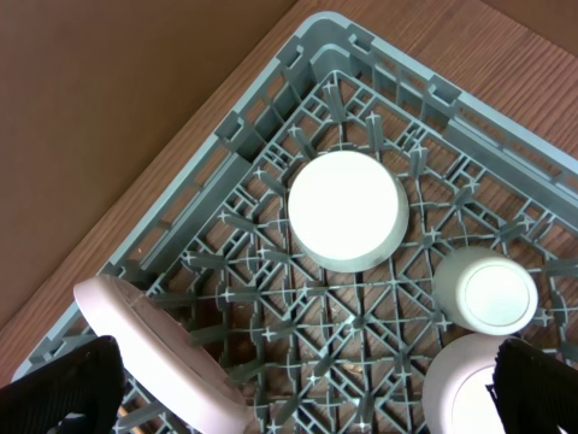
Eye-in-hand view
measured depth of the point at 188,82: 18 inches
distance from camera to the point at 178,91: 18 inches
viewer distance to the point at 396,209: 13 inches
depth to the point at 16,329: 21 inches
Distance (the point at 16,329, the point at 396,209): 20 inches
